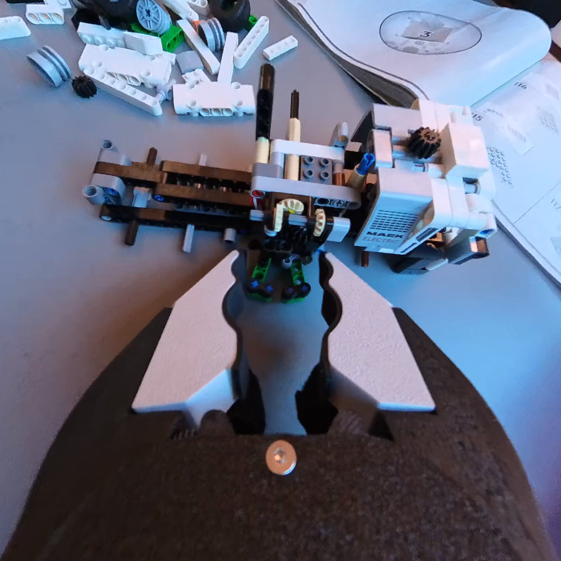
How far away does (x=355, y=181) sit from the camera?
12.2cm

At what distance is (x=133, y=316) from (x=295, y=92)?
0.513 ft

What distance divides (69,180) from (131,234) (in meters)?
0.06

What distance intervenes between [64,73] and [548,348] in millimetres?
374

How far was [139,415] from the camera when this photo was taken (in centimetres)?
6.2

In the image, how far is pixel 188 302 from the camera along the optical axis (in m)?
0.10

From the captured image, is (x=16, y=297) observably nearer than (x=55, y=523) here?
No

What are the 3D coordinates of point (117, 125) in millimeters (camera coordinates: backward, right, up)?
(-178, -111, 106)

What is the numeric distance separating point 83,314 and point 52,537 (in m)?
0.12

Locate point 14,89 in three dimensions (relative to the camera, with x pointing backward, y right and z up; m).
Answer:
(-0.176, -0.179, 0.128)

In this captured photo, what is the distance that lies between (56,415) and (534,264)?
0.31 metres

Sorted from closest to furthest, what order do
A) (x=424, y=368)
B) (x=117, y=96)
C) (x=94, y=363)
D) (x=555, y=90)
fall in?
(x=424, y=368) → (x=94, y=363) → (x=117, y=96) → (x=555, y=90)

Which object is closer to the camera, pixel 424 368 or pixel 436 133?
pixel 424 368

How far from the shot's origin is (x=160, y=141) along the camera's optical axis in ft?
0.58

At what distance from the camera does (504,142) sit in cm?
20.2

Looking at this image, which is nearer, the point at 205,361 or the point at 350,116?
the point at 205,361

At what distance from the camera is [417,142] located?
11.0cm

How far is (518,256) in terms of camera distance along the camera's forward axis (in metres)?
0.18

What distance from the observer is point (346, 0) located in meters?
0.23

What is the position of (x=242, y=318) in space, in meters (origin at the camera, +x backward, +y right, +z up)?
(-0.152, -0.022, -0.022)

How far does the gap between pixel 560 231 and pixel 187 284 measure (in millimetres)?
275

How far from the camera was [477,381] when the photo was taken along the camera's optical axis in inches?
6.16

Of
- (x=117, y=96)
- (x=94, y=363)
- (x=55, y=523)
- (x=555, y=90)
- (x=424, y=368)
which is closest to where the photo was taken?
(x=55, y=523)
